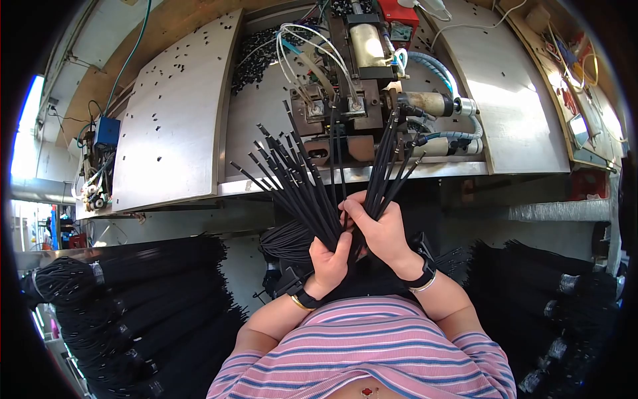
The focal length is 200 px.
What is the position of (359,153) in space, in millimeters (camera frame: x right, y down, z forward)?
(46, -67, 259)

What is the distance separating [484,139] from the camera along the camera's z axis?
0.906 feet

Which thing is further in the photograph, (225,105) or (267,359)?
(225,105)

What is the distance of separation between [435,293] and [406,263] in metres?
0.10

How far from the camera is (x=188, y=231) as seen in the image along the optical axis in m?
1.20

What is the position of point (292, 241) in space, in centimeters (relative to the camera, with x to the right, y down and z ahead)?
(-6.9, 8.4, 44.2)

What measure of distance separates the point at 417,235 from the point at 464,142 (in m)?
0.18

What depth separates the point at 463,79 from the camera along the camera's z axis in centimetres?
28.8

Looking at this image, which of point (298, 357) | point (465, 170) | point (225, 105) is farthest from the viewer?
point (225, 105)

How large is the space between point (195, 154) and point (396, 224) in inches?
15.17

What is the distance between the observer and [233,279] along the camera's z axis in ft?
3.41

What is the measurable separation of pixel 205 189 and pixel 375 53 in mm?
373

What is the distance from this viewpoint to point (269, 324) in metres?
0.33

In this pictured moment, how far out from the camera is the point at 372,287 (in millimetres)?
400

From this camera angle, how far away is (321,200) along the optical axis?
0.26m

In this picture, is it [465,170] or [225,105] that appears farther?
[225,105]

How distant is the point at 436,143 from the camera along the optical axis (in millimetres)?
250

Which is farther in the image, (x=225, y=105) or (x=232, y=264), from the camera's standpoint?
(x=232, y=264)

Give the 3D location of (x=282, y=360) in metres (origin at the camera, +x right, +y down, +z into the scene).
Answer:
(-0.054, 0.200, 0.200)

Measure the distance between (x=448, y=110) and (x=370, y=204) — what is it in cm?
18.3

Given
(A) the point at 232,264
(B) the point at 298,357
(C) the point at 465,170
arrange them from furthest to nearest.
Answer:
(A) the point at 232,264
(C) the point at 465,170
(B) the point at 298,357

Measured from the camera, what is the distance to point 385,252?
0.880 ft

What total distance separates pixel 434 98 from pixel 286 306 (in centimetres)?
42.8
